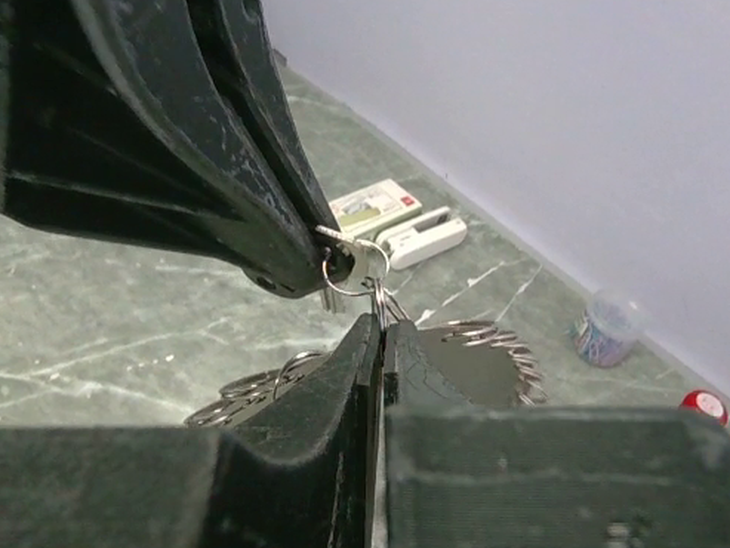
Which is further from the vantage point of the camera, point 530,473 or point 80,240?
point 80,240

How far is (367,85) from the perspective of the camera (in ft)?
2.539

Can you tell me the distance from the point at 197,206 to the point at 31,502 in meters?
0.111

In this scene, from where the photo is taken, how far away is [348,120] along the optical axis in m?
0.780

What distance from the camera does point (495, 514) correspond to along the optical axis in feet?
0.101

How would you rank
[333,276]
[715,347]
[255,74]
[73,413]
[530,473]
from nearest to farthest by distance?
[530,473], [255,74], [333,276], [73,413], [715,347]

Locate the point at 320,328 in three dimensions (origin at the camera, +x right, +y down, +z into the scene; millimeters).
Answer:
(-40, 49, 539)

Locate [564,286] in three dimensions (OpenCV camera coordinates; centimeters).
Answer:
(22.2, 1.4, 63.2)

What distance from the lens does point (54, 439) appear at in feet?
0.116

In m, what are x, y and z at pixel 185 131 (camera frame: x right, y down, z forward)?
(-0.032, -0.026, 0.106)

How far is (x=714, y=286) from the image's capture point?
548 mm

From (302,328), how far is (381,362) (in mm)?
426

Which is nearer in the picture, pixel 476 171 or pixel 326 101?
pixel 476 171

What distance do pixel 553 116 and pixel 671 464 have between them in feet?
2.033

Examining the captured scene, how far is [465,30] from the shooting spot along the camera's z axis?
628 mm

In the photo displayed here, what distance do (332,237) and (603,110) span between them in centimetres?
49.1

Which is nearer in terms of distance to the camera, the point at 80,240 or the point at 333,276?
the point at 333,276

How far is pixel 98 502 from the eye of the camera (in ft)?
0.107

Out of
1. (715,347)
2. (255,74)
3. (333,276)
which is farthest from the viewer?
(715,347)

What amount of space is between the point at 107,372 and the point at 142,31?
439 millimetres

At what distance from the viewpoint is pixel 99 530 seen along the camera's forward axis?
32mm

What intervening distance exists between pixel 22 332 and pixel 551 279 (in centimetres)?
50.6

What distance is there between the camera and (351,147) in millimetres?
740
